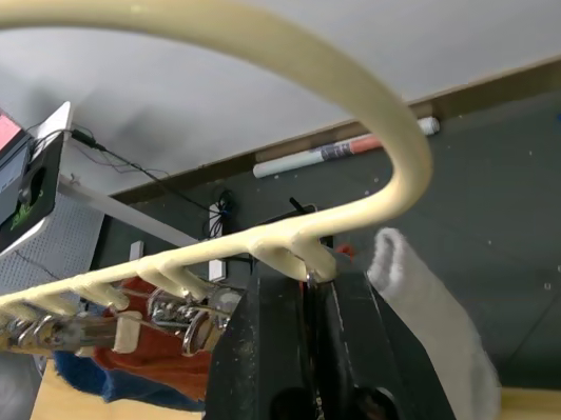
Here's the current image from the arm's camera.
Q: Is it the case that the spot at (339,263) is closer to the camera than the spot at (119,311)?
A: yes
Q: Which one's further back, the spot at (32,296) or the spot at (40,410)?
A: Farther: the spot at (40,410)
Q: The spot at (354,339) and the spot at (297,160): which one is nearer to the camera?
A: The spot at (354,339) sits closer.
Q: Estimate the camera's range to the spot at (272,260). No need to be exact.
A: It's roughly 79 mm from the lens.
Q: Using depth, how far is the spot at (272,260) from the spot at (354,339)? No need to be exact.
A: ~22 mm
